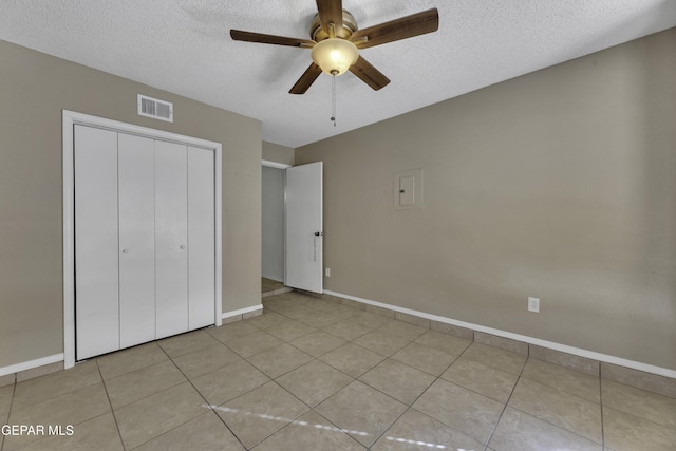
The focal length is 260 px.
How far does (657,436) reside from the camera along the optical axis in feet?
4.84

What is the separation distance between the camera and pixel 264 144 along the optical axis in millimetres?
4156

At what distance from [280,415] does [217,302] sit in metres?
1.73

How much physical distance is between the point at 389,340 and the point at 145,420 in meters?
1.98

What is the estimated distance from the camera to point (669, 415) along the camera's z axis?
1.63 m

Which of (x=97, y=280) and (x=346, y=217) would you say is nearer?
(x=97, y=280)

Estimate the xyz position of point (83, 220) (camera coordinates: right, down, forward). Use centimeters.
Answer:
(-212, -4, 221)

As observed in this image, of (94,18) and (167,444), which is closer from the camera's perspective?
(167,444)

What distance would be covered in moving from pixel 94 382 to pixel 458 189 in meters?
3.49

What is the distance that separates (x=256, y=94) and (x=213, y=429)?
9.01 ft

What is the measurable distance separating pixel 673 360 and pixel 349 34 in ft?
9.96

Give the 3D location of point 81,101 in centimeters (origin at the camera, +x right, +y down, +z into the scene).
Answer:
(-213, -103, 220)

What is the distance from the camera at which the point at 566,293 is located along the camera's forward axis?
2.16 meters

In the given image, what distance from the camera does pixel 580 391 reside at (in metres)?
1.85

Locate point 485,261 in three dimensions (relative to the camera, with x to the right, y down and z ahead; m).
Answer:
(1.43, 0.35, 2.57)

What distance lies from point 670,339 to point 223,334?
11.9ft

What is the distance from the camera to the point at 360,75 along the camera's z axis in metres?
1.89

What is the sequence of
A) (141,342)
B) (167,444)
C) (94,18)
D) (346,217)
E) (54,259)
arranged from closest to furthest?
(167,444) < (94,18) < (54,259) < (141,342) < (346,217)

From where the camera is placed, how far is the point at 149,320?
2.55 meters

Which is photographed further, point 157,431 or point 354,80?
point 354,80

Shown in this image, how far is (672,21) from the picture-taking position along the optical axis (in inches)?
68.7

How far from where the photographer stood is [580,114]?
6.91ft

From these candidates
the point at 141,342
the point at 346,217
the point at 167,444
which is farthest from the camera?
the point at 346,217
